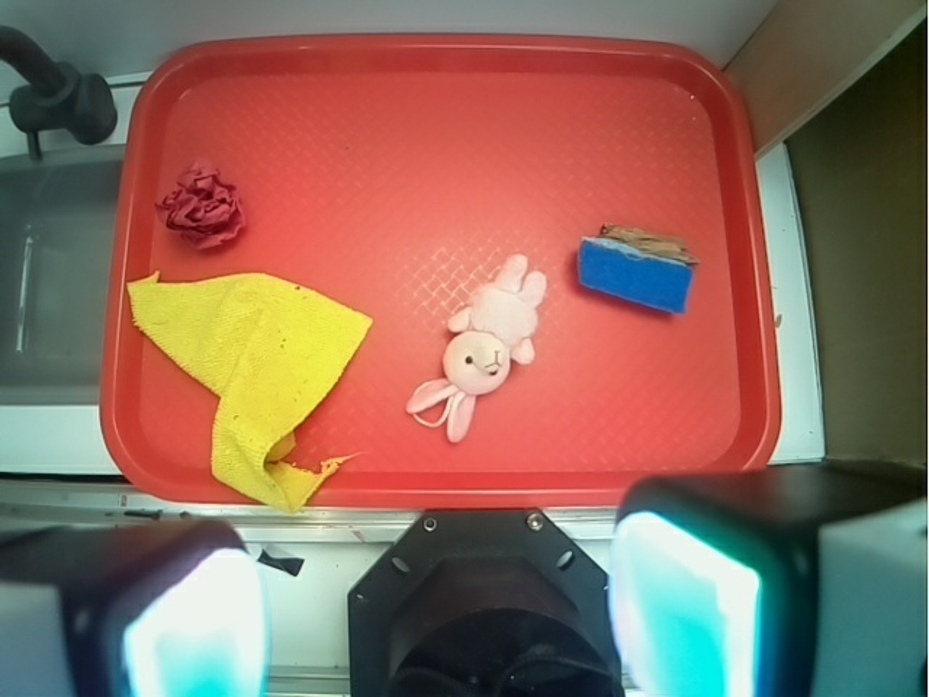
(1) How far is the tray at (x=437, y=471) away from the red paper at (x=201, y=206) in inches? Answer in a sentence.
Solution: The tray and the red paper sit about 8.3 inches from each other.
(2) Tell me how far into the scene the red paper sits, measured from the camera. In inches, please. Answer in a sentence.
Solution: The camera sees the red paper at a depth of 11.0 inches.
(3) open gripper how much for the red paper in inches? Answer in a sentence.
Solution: The real width of the red paper is roughly 1.9 inches.
